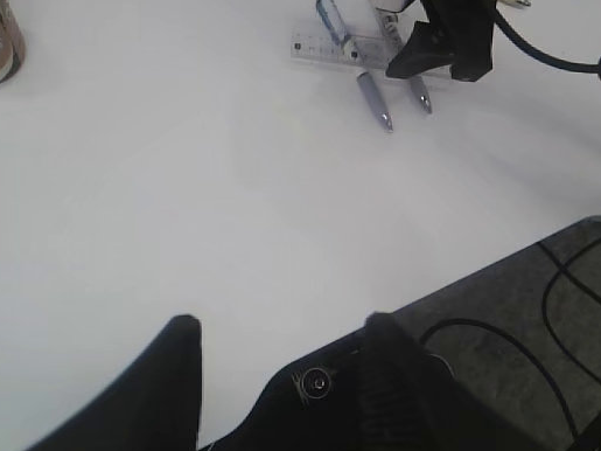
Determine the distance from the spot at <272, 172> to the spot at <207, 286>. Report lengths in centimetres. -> 10.5
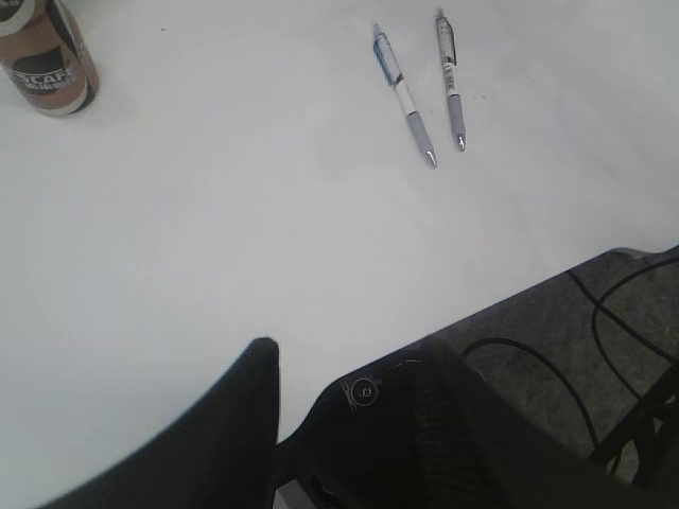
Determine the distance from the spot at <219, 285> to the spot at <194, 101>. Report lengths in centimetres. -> 15.8
